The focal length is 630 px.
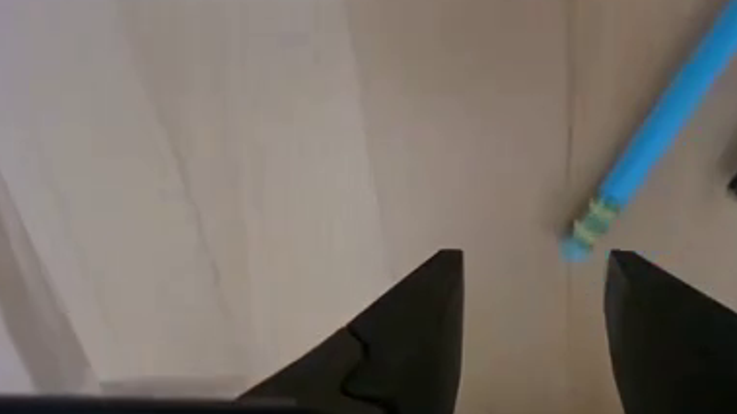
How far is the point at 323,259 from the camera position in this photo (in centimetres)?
17.2

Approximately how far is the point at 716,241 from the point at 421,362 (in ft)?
0.384

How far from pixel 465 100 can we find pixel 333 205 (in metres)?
0.044

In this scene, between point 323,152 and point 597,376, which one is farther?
point 597,376

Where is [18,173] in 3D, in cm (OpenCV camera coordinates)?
(-8.6, -0.9, 17.3)

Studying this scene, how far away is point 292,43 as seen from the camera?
0.143 meters

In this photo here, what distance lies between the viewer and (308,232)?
16.8cm

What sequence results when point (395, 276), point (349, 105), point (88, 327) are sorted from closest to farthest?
point (349, 105), point (395, 276), point (88, 327)

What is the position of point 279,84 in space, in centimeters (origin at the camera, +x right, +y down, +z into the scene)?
(-2.0, -2.8, 14.8)

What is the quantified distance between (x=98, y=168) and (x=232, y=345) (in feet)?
0.203

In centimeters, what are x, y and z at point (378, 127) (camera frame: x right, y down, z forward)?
(0.3, -1.9, 15.0)

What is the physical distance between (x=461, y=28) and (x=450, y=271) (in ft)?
0.209

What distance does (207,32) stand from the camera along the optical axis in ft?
0.475

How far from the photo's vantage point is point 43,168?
17.0cm

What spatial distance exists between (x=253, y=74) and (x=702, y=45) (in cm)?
10.1

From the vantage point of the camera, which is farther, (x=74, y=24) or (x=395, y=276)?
(x=395, y=276)

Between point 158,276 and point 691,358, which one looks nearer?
point 691,358

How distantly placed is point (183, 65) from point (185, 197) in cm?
3.5

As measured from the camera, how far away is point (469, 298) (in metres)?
0.171

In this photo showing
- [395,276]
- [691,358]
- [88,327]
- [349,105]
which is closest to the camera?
[691,358]

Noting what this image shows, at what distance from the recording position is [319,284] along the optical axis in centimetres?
17.7

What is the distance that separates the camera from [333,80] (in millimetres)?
146

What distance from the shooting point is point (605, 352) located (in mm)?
174
